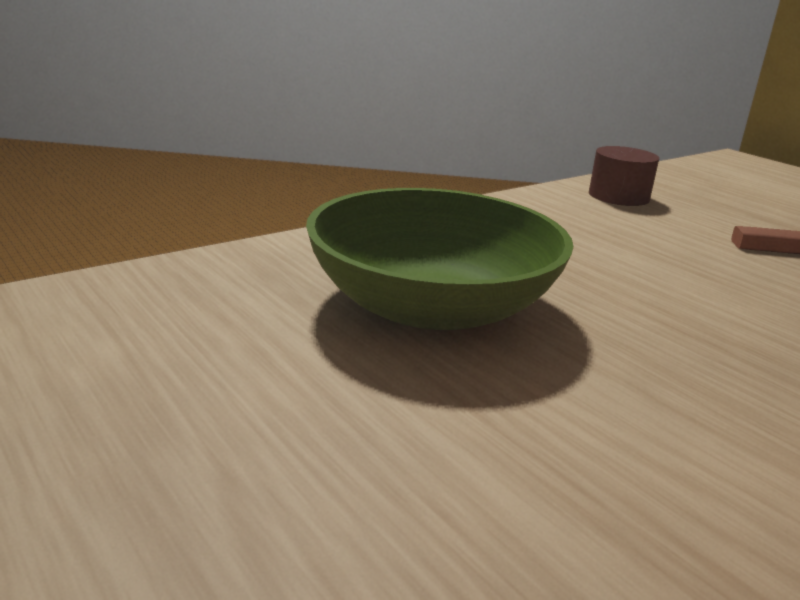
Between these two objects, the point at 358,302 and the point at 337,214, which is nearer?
the point at 358,302

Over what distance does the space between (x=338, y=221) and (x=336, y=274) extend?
0.05 m

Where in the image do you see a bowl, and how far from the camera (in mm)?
(438, 251), 299 mm

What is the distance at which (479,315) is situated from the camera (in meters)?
0.23

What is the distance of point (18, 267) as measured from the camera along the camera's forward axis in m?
2.07

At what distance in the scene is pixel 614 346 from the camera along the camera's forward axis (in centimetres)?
25.2

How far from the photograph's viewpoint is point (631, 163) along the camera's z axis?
15.29 inches

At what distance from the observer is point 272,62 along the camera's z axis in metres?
3.05

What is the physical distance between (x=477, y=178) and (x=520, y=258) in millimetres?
2964

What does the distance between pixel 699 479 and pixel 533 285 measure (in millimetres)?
75

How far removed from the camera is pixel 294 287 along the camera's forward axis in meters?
0.28

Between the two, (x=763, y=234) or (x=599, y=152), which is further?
(x=599, y=152)

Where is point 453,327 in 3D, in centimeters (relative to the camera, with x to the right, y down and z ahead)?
(1.8, 0.9, 24.0)

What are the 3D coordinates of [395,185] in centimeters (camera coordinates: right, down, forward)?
(-1.9, -47.4, 301.6)

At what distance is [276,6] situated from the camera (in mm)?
2952

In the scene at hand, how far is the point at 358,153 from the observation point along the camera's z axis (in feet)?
10.46

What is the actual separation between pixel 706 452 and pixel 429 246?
0.14 metres

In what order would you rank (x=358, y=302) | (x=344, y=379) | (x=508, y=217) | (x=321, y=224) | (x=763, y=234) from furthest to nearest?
1. (x=763, y=234)
2. (x=508, y=217)
3. (x=321, y=224)
4. (x=358, y=302)
5. (x=344, y=379)
